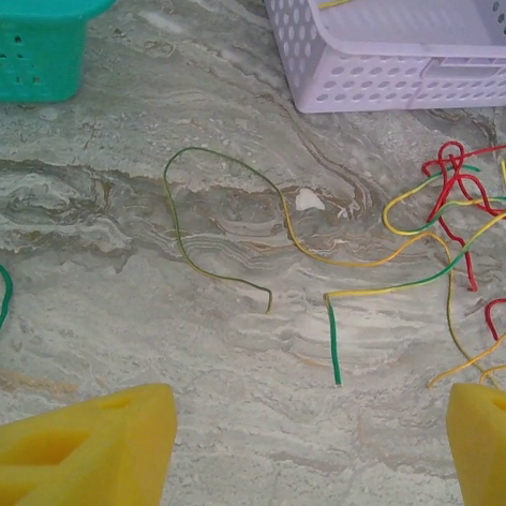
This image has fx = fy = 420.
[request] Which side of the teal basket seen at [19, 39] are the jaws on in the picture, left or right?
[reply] right
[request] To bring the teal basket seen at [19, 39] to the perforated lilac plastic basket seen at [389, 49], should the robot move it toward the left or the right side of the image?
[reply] right
